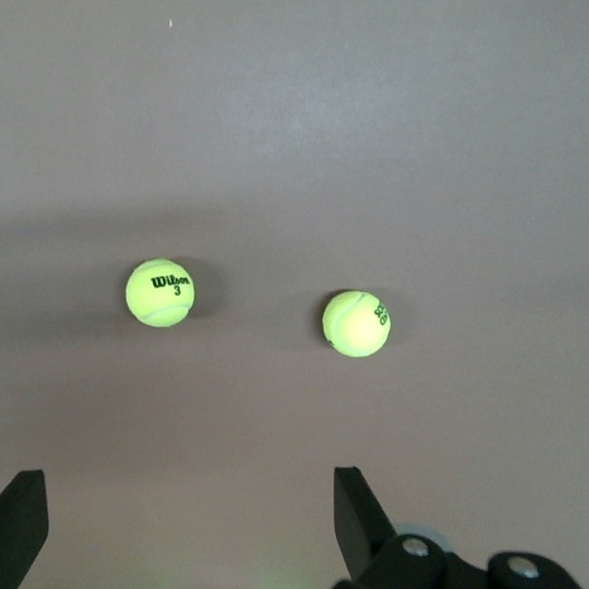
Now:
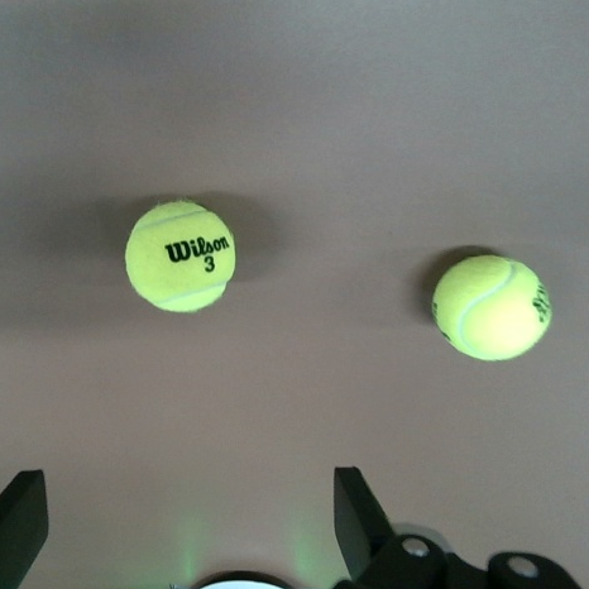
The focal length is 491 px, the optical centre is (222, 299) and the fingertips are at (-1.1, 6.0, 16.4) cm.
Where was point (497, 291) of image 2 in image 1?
[353, 306]
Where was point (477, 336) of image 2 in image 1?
[346, 336]
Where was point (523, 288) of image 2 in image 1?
[369, 304]
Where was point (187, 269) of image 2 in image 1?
[164, 293]
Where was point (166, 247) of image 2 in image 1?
[151, 279]
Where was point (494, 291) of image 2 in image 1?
[352, 306]
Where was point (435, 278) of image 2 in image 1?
[322, 308]
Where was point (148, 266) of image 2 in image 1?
[139, 291]
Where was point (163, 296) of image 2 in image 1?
[147, 311]
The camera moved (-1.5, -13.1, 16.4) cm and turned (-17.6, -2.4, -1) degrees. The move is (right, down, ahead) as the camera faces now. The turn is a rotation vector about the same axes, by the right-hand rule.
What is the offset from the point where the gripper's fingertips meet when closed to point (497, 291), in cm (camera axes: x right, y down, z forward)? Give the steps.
In image 1: (353, 306)
Lens distortion: small
Without the rotation = (353, 306) rotated by (17.6, 2.4, 1) degrees = (383, 153)
Shift in y = 153 - 291 = -138 px
Pixels from centre = 153 - 299 = -146 px
Depth = (focal length * move down - pixels from centre * move ahead) / shift = (491 * (-13.1) - (-146) * 16.4) / (-138) = (-6432.1 - (-2394.4)) / (-138) = -4037.7 / (-138) = 29.3 cm
Right of the camera ≈ 16.6 cm
Down from the camera ≈ -0.5 cm
Offset = (right, down, depth) - fingertips = (16.6, -0.5, 29.3) - (-1.1, 6.0, 16.4) = (17.7, -6.5, 12.9) cm
Between the fingers? no
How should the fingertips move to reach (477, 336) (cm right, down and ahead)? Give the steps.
In image 1: (346, 336)
Lens distortion: small
Without the rotation = (346, 336) rotated by (17.6, 2.4, 1) degrees = (372, 185)
Shift in y = 185 - 336 = -151 px
Pixels from centre = 185 - 299 = -114 px
Depth = (focal length * move down - pixels from centre * move ahead) / shift = (491 * (-13.1) - (-114) * 16.4) / (-151) = (-6432.1 - (-1869.6)) / (-151) = -4562.5 / (-151) = 30.2 cm
Right of the camera = (x - centre x) * depth / focal length = (477 - 222) * 30.2 / 491 = 15.7 cm
Down from the camera = (y - centre y) * depth / focal length = (336 - 299) * 30.2 / 491 = 2.3 cm
Offset = (right, down, depth) - fingertips = (15.7, 2.3, 30.2) - (-1.1, 6.0, 16.4) = (16.8, -3.7, 13.8) cm
Between the fingers? no
